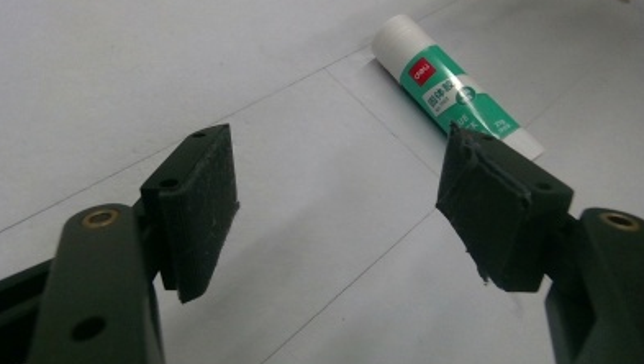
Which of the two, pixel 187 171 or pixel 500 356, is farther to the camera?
pixel 500 356

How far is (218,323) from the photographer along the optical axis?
119 mm

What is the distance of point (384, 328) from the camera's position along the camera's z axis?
127 millimetres

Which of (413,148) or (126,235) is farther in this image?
(413,148)

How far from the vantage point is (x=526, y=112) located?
19.6 centimetres

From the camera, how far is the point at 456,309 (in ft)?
0.44

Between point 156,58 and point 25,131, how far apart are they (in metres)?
0.07

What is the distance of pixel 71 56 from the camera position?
0.17m

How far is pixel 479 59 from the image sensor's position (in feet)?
0.70

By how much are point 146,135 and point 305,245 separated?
8.4 cm

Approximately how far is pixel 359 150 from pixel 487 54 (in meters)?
0.11

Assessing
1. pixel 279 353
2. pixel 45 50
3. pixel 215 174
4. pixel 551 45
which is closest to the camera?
pixel 215 174

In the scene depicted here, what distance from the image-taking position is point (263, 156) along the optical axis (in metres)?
0.16

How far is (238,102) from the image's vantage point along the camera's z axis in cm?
16.8

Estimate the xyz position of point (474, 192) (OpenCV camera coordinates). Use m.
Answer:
(0.039, 0.003, 0.091)

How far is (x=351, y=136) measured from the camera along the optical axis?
0.554 feet

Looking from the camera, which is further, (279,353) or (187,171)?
(279,353)

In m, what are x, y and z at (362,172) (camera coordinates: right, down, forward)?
(0.018, -0.004, 0.160)

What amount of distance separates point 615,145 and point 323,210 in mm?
168

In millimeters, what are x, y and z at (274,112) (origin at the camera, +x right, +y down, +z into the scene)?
(-23, -33, 169)

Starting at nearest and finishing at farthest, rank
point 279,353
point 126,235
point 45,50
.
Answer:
point 126,235 → point 279,353 → point 45,50

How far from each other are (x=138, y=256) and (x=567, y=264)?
0.275 feet

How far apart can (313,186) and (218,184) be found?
65 mm
